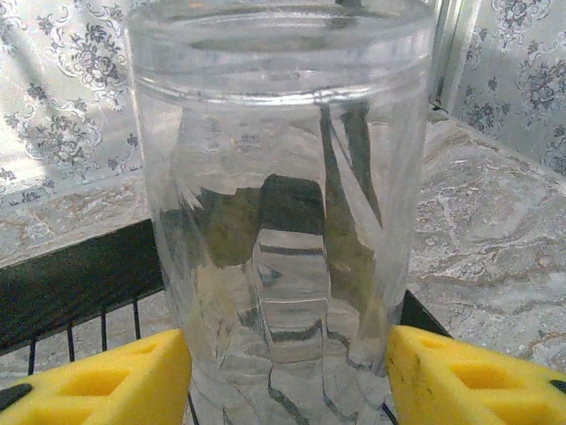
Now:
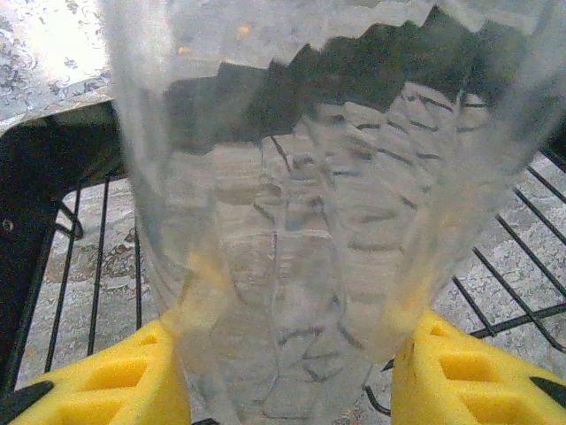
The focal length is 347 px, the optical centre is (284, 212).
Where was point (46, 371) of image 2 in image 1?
on the gripper
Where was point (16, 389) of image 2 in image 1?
on the gripper
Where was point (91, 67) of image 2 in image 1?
[30, 178]
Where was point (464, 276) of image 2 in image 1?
out of view
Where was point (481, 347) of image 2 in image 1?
on the gripper
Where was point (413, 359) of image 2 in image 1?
on the gripper
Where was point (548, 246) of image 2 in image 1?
out of view
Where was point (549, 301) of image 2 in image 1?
out of view
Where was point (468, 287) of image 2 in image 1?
out of view
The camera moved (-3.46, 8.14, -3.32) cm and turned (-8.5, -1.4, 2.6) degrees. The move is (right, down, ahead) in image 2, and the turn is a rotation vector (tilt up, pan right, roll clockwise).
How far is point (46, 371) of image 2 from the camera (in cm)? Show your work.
In image 1: it moves with the camera, so can't triangulate
Depth ≈ 6.8 cm
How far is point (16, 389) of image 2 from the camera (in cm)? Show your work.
In image 1: it moves with the camera, so can't triangulate
Depth ≈ 6.2 cm
